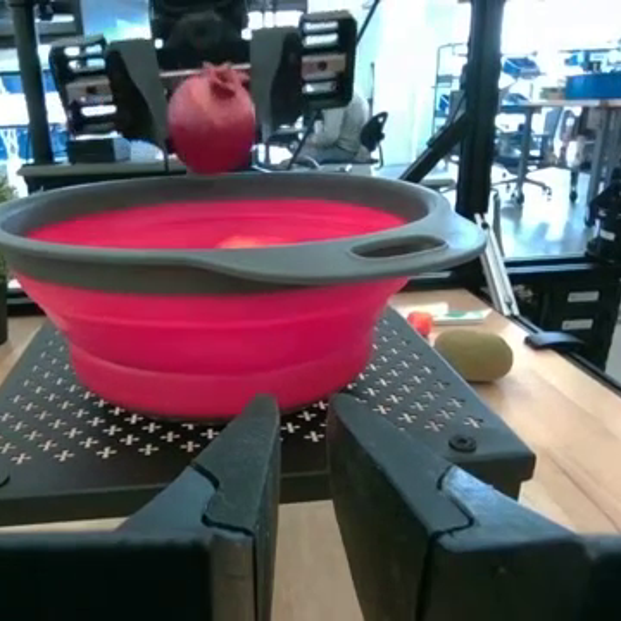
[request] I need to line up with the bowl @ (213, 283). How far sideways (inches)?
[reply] 0.8 inches to the left
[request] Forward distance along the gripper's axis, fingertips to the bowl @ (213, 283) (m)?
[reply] 0.065 meters
